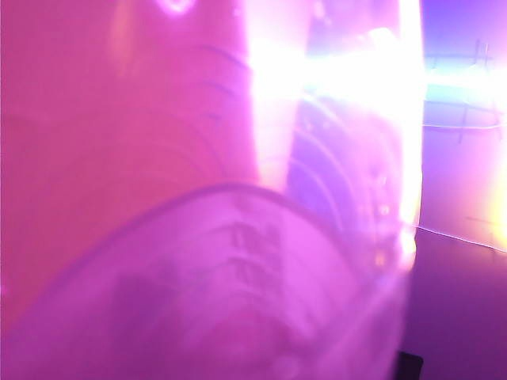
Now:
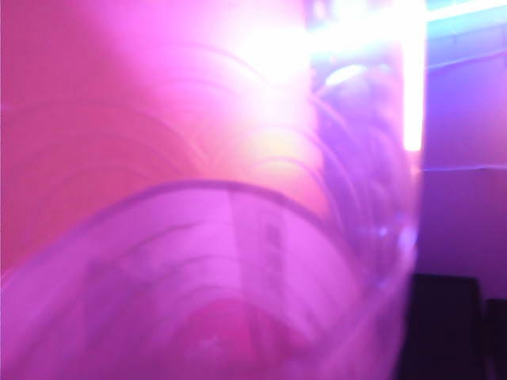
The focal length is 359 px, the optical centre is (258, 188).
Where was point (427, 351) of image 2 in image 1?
out of view
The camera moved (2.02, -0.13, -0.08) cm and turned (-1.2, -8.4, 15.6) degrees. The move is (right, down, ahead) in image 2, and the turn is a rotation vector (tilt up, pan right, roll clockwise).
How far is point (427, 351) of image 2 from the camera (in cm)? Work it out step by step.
In image 1: out of view, so can't triangulate
Depth ≈ 135.8 cm
